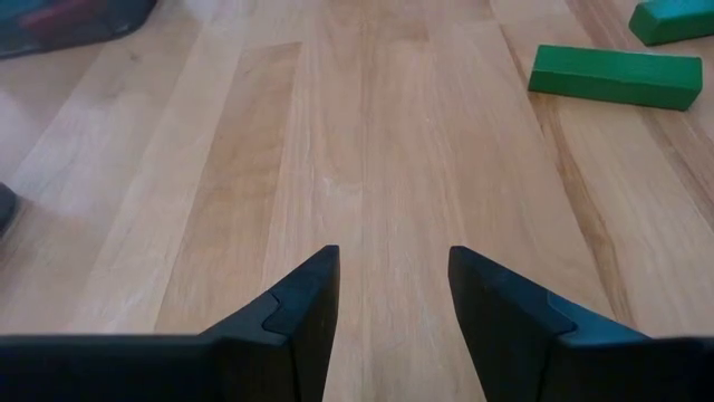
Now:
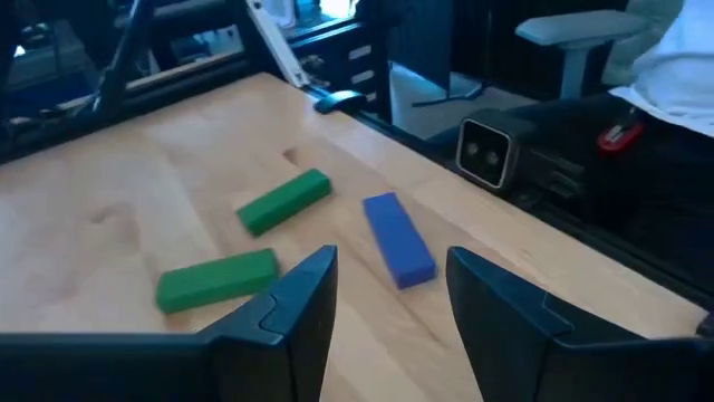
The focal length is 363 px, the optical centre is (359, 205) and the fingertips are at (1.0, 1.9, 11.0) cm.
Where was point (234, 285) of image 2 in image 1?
[635, 85]
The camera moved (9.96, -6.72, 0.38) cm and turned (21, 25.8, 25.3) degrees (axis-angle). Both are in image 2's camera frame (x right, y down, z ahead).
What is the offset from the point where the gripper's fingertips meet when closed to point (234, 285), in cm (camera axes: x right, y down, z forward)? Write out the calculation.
Same point in image 1: (635, 85)
Lens distortion: small
Corrected for the turn = (635, 85) rotated by (-21, -25.8, -25.3) degrees = (393, 178)
Disparity in x = 393 - 234 = 159 px
Pixels from centre = 393 - 359 = 34 px
Depth = (focal length * move right - pixels from centre * move ahead) / disparity = (363 * 9.96 - 34 * 0.38) / 159 = (3615.48 - 12.92) / 159 = 3602.56 / 159 = 22.7 cm
Right of the camera = (x - centre x) * depth / focal length = (234 - 359) * 22.7 / 363 = -7.8 cm
Down from the camera = (y - centre y) * depth / focal length = (285 - 205) * 22.7 / 363 = 5.0 cm
From the fingertips = (right, down, depth) - fingertips = (-7.8, 5.0, 22.7) - (1.0, 1.9, 11.0) = (-8.8, 3.1, 11.7) cm
Between the fingers? no
